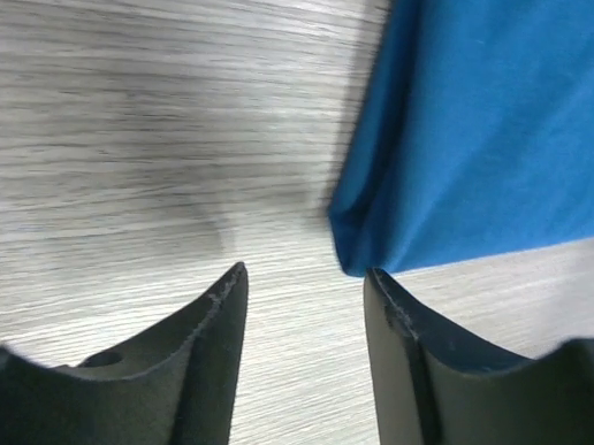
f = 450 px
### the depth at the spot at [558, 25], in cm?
14.9 centimeters

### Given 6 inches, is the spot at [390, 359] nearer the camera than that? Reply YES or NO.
YES

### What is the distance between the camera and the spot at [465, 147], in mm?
157 millimeters

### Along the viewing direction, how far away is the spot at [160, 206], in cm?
13.9 centimeters

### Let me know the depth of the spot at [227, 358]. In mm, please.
109 millimeters

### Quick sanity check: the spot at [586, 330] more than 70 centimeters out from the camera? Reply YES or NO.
NO

